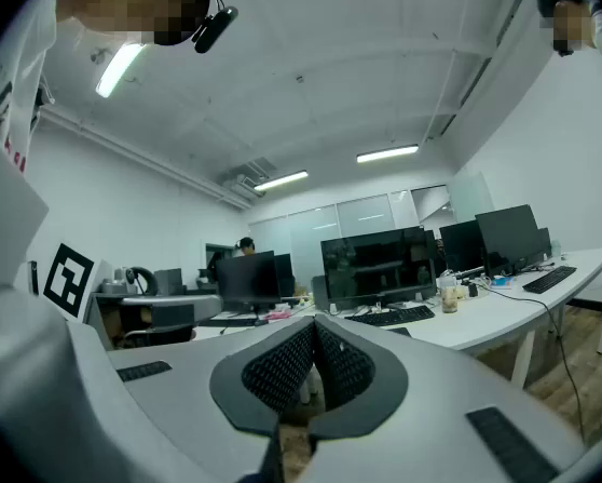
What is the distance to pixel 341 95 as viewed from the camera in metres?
2.061

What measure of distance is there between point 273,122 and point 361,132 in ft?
6.026

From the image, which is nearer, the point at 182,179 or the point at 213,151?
the point at 182,179

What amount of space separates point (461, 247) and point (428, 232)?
284 mm

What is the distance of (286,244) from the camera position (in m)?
3.917

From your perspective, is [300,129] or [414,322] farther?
[300,129]

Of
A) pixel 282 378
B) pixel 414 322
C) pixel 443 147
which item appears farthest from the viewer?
pixel 443 147

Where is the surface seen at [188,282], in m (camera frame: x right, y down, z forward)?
(-2.135, 0.777, 2.734)

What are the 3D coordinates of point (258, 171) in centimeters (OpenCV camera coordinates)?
(-92.0, -148.5, 325.9)

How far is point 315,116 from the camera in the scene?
8.151 feet

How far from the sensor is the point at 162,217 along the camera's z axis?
245.1 centimetres

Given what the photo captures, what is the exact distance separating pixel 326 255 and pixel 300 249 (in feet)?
9.390

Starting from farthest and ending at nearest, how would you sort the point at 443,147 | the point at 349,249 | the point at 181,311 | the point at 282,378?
the point at 443,147 > the point at 349,249 > the point at 181,311 > the point at 282,378

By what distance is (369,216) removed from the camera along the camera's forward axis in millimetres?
3311

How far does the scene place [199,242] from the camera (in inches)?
123.22

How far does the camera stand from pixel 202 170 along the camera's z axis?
3222 mm

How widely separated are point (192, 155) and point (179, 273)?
246.7 centimetres

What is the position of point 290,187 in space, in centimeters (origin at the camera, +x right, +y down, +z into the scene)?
(-26.7, -136.0, 398.2)

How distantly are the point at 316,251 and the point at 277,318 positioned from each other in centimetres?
269.4

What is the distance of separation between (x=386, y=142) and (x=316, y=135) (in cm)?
177.8

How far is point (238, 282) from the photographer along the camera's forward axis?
47.38 inches

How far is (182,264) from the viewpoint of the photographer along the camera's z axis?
2.707 meters
